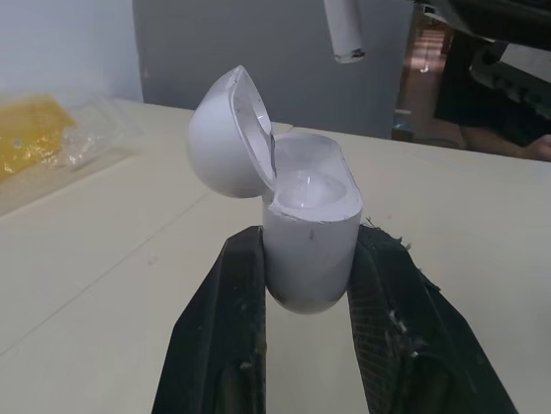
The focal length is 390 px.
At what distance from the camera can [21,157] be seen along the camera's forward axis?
0.430 metres

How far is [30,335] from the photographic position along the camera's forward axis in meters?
0.235

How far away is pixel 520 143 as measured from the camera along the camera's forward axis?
828 millimetres

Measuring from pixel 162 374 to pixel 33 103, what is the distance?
484mm

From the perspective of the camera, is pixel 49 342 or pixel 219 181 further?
pixel 49 342

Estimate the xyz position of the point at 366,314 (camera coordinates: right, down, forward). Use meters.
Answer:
(0.017, 0.020, 0.074)

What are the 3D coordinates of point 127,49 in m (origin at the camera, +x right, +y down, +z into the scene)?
(-0.307, -0.326, 0.797)

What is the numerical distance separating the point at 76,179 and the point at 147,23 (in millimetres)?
473

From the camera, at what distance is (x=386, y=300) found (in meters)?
0.066

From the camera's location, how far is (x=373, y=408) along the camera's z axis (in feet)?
0.242

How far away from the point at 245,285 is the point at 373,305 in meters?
0.023

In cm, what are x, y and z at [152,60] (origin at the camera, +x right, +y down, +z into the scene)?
(-25.0, -29.7, 78.6)

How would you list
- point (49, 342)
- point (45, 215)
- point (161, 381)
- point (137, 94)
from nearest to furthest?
point (161, 381) < point (49, 342) < point (45, 215) < point (137, 94)

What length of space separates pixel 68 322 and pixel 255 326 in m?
0.229

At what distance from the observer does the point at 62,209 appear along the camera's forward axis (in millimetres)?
378

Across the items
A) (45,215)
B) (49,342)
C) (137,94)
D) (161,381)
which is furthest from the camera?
(137,94)

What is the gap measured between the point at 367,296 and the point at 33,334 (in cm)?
24.0

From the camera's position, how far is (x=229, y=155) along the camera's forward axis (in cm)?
7.4

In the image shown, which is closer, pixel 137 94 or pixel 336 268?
pixel 336 268

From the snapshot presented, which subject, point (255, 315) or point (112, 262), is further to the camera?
point (112, 262)

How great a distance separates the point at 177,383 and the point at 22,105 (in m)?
0.481

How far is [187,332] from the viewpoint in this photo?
2.52 inches

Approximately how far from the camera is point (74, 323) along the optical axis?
0.245m
